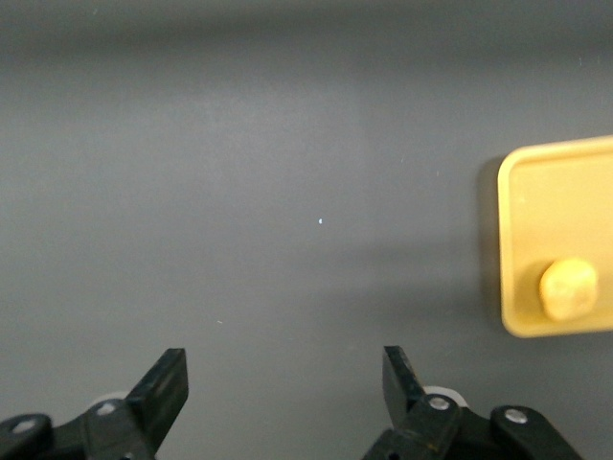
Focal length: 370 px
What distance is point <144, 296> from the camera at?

roughly 565 mm

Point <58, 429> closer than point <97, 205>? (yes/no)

yes

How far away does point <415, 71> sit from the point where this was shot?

roughly 500 mm

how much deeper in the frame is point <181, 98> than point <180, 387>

roughly 370 mm

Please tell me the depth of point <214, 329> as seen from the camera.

roughly 569 mm

